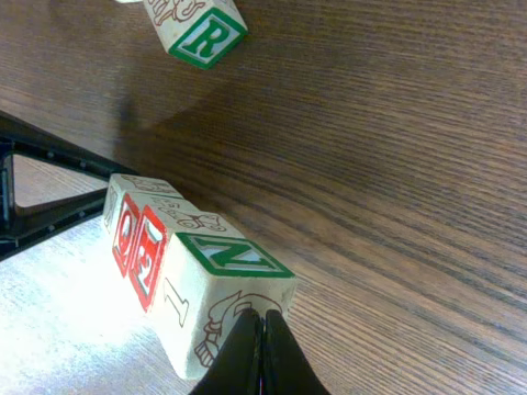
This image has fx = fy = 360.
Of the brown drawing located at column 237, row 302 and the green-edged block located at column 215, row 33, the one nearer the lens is the brown drawing.
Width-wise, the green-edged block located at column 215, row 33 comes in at 2.9 cm.
